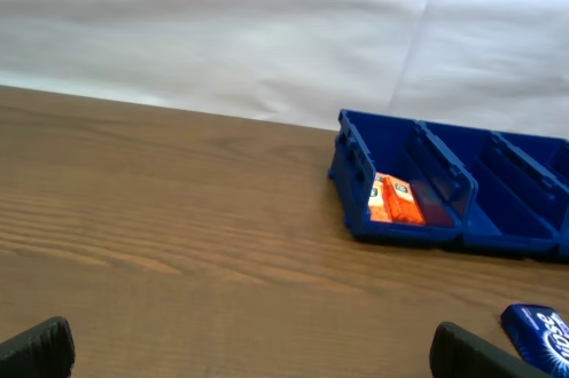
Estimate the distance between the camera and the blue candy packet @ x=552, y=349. About 26.5 cm
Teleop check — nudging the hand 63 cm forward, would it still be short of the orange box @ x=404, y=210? No
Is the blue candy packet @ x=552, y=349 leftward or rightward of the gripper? Right
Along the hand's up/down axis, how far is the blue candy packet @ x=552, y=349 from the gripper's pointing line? 13.6 cm down
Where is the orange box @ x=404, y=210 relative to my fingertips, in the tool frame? 15.0 cm right / 10.3 cm down / 28.7 cm forward
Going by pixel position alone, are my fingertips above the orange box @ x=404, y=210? No
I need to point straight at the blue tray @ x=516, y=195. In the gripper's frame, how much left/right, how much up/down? 28.0 cm right / 9.6 cm down
